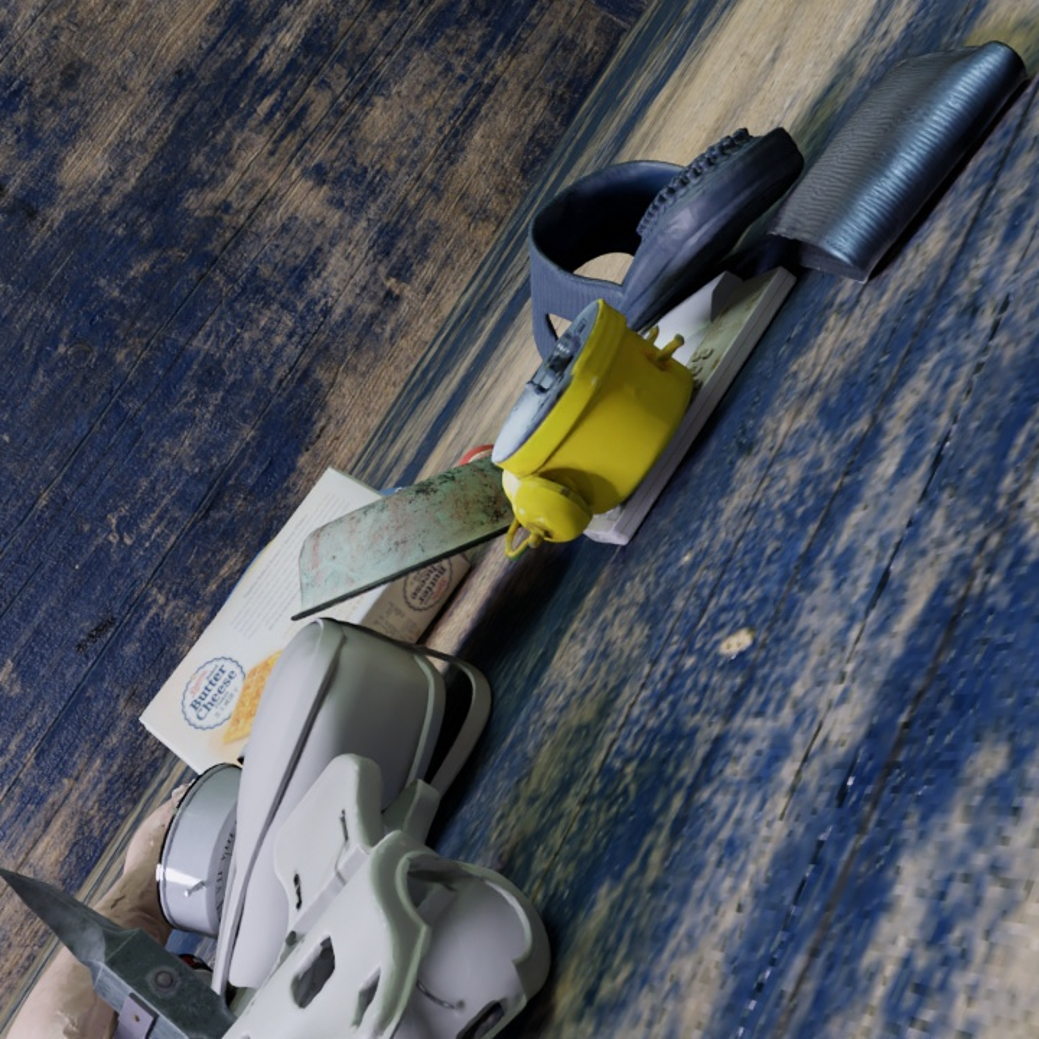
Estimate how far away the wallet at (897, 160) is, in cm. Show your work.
Endpoints: (995, 41), (813, 270)
True span ≈ 11.1 cm
Span in pixels = √((995 − 813)² + (270 − 41)²) = 293 px
Focal length ≈ 1320 px
Depth = focal length × true span ÷ span in pixels = 1320 × 11.1 ÷ 293 = 50.0 cm
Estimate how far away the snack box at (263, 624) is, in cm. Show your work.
Endpoints: (382, 494), (175, 755)
True span ≈ 21.1 cm
Span in pixels = √((382 − 175)² + (755 − 494)²) = 333 px
Depth = focal length × true span ÷ span in pixels = 1320 × 21.1 ÷ 333 = 83.6 cm
